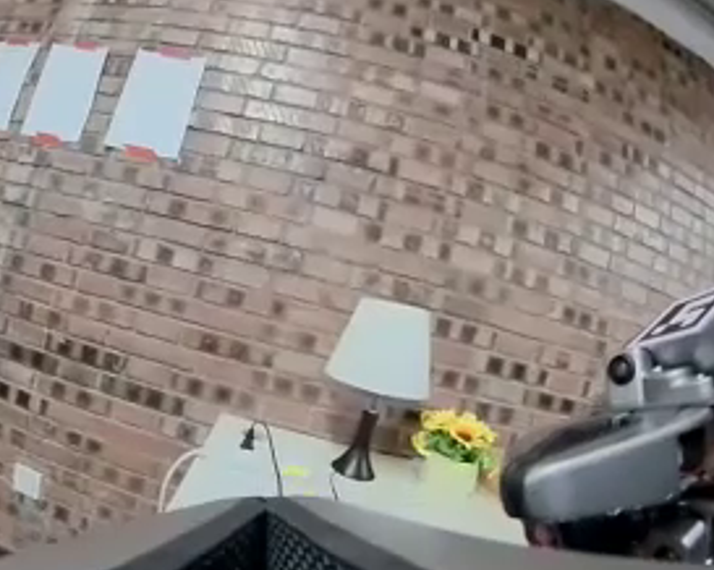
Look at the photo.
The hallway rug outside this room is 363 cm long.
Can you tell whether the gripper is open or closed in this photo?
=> No, its fingertips can't be seen clearly enough to tell whether it is open or closed.
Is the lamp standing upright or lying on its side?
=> The lamp is standing upright.
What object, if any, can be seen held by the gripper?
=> No object can be seen held by the gripper.
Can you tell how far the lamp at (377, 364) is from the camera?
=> I'd estimate 719 mm.
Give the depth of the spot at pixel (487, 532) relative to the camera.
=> Roughly 668 mm from the viewpoint.
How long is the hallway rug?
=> The hallway rug is 363 cm long.
